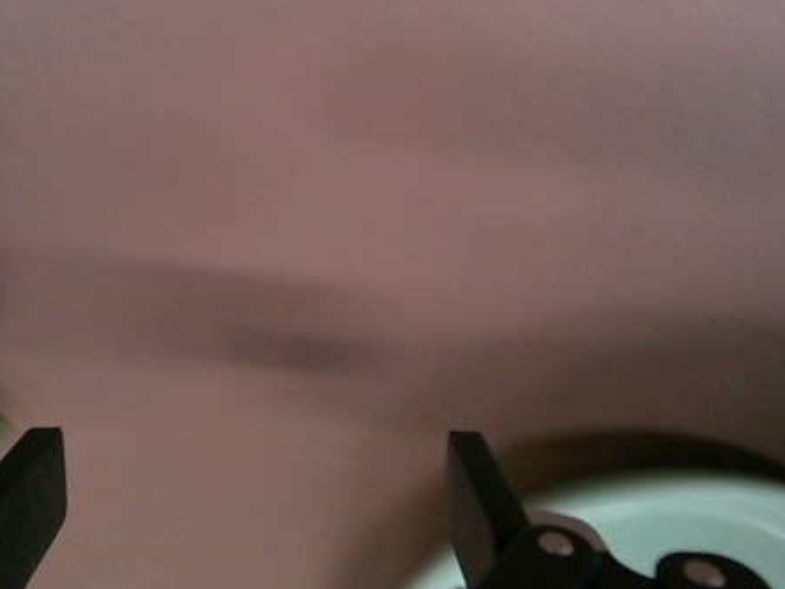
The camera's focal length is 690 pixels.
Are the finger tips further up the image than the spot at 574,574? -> yes
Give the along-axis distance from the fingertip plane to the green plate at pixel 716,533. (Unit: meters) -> 0.049 meters
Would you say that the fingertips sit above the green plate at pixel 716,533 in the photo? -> yes
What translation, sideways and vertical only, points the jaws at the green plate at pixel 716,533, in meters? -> 0.144 meters right, 0.045 meters down
